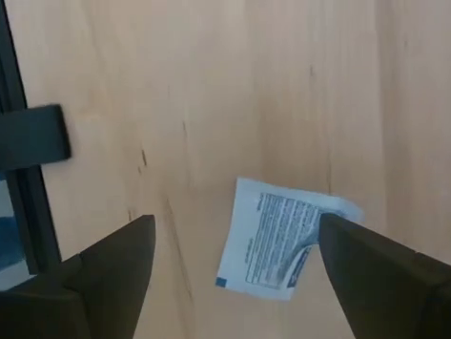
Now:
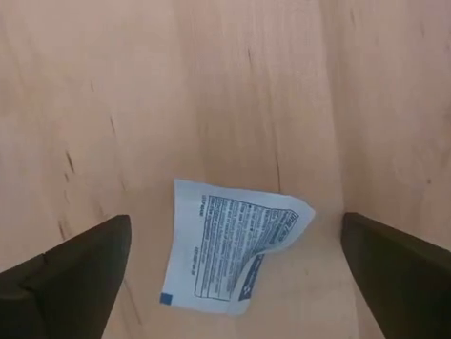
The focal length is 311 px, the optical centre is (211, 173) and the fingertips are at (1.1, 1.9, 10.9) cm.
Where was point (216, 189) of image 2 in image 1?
[274, 188]
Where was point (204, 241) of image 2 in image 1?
[259, 232]
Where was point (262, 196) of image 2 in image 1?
[315, 196]
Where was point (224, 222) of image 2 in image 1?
[279, 216]
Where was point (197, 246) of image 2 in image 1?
[252, 237]
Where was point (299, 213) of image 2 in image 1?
[349, 213]
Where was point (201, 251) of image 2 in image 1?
[255, 242]
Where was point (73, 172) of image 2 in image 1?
[146, 166]
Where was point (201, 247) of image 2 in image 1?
[256, 238]
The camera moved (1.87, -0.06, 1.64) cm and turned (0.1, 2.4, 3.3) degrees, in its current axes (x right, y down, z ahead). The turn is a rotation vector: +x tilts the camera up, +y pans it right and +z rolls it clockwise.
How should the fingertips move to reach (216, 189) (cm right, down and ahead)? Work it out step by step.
In image 1: (274, 188)
Lens distortion: small
Without the rotation = (274, 188) rotated by (-0.1, -2.4, -3.3) degrees = (261, 185)
Parallax in x = 261 - 216 = 45 px
Pixels from centre = 261 - 211 = 50 px
Depth = (focal length * move right - pixels from centre * move ahead) / parallax = (311 * 1.87 - 50 * 1.64) / 45 = (581.57 - 82) / 45 = 499.57 / 45 = 11.1 cm
Right of the camera = (x - centre x) * depth / focal length = (216 - 211) * 11.1 / 311 = 0.2 cm
Down from the camera = (y - centre y) * depth / focal length = (189 - 173) * 11.1 / 311 = 0.6 cm
Offset = (right, down, depth) - fingertips = (0.2, 0.6, 11.1) - (1.1, 1.9, 10.9) = (-0.9, -1.3, 0.2) cm
If I closed now, would that point be between the fingertips? maybe
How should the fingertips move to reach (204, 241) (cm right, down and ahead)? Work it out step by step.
In image 1: (259, 232)
Lens distortion: small
Without the rotation = (259, 232) rotated by (-0.1, -2.4, -3.3) degrees = (249, 230)
Parallax in x = 249 - 204 = 45 px
Pixels from centre = 249 - 211 = 38 px
Depth = (focal length * move right - pixels from centre * move ahead) / parallax = (311 * 1.87 - 38 * 1.64) / 45 = (581.57 - 62.32) / 45 = 519.25 / 45 = 11.5 cm
Right of the camera = (x - centre x) * depth / focal length = (204 - 211) * 11.5 / 311 = -0.3 cm
Down from the camera = (y - centre y) * depth / focal length = (241 - 173) * 11.5 / 311 = 2.5 cm
Offset = (right, down, depth) - fingertips = (-0.3, 2.5, 11.5) - (1.1, 1.9, 10.9) = (-1.4, 0.6, 0.6) cm
If I closed now, would that point be between the fingertips? yes
